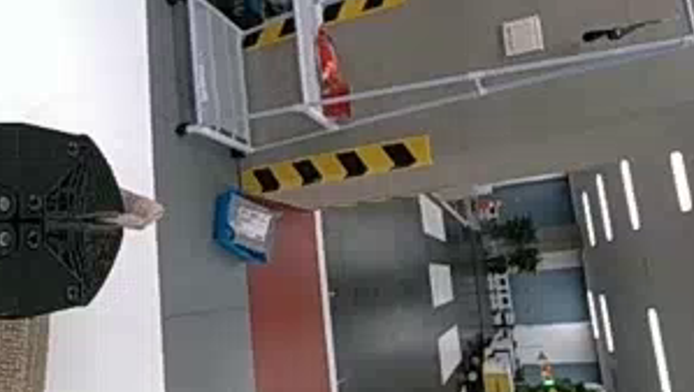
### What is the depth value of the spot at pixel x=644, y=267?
about 7.68 metres

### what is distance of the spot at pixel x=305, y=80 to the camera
about 1.70 metres

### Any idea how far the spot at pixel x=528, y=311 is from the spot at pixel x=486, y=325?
about 2.32 metres

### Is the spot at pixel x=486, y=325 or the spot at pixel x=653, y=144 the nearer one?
the spot at pixel x=653, y=144

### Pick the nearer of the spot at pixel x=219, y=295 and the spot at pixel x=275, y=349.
the spot at pixel x=219, y=295

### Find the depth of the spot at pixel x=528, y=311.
about 13.77 metres

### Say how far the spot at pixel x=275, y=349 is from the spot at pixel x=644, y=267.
about 7.12 metres

